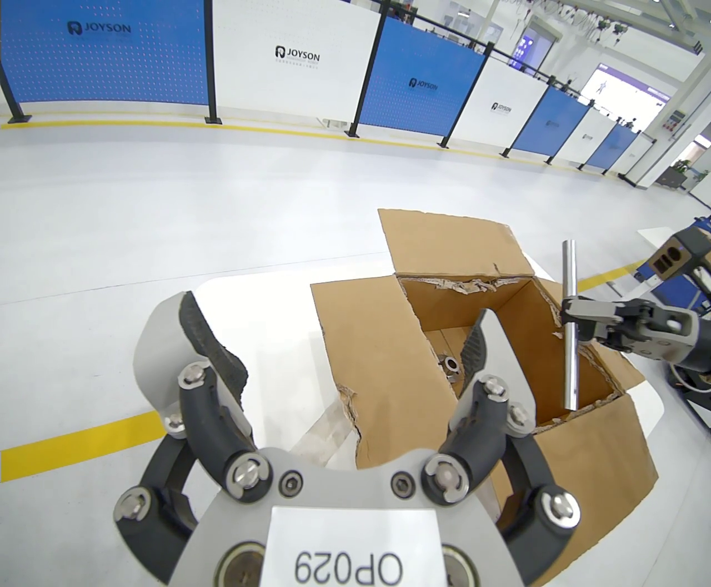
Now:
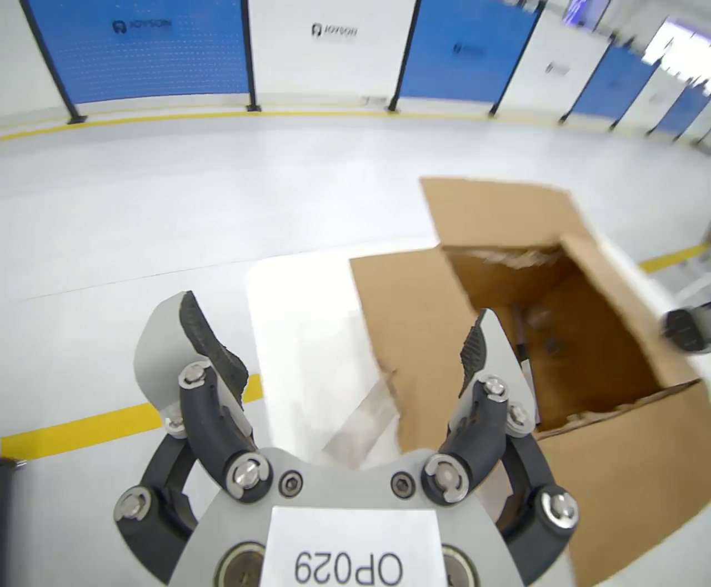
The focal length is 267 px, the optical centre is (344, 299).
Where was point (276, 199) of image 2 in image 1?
[235, 213]
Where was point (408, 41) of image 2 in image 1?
[368, 72]
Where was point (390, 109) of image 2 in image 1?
[349, 133]
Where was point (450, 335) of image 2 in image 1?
[405, 359]
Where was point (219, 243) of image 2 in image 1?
[171, 257]
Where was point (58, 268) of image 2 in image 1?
out of view
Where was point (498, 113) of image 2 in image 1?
[448, 145]
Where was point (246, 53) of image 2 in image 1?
[209, 66]
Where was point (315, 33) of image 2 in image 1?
[279, 55]
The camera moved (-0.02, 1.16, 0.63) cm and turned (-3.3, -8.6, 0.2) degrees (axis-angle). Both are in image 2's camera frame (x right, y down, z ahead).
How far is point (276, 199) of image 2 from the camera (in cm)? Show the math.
In image 1: (235, 213)
Lens distortion: small
Without the rotation = (235, 213) rotated by (3.3, 8.6, -0.2) degrees = (277, 201)
Shift in y = 201 − 199 = 2 px, too small to triangulate
Depth ≈ 165.2 cm
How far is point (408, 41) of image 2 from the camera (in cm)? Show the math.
In image 1: (368, 72)
Lens distortion: too large to triangulate
Depth ≈ 230.7 cm
